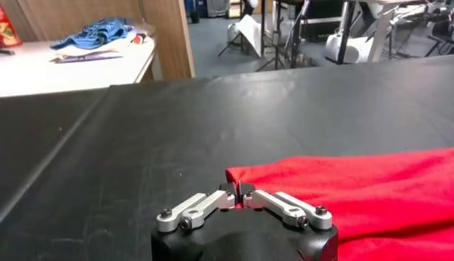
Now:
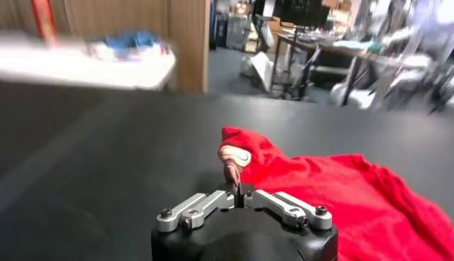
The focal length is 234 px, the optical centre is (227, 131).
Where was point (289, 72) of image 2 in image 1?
[279, 32]
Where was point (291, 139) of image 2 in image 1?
[296, 116]
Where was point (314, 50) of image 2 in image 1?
[302, 2]
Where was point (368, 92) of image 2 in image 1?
[365, 38]
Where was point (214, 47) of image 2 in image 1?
[197, 20]
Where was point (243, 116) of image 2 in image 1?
[237, 99]
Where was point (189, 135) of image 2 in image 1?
[179, 136]
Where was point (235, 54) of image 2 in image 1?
[219, 22]
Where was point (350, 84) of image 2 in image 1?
[345, 33]
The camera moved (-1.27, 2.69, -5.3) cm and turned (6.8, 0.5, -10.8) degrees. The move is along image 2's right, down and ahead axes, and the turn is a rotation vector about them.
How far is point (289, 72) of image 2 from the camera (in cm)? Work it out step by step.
Match in image 1: (279, 32)
Lens distortion: small
Without the rotation = (279, 32) rotated by (-6.8, -0.5, 10.8) degrees = (289, 74)
Disparity in y = 74 - 72 = 2 px, too small to triangulate
Depth by eye ≈ 220.4 cm
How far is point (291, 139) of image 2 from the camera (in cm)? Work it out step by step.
Match in image 1: (296, 116)
Lens distortion: small
Without the rotation = (296, 116) rotated by (-6.8, -0.5, 10.8) degrees = (293, 157)
Disparity in y = 157 - 139 = 18 px
Pixels from centre = 157 - 131 = 26 px
Depth = (focal length * move down - pixels from centre * move ahead) / disparity = (234 * 2.69 - 26 * (-5.3)) / 18 = (629.46 - (-137.8)) / 18 = 767.26 / 18 = 42.6 cm
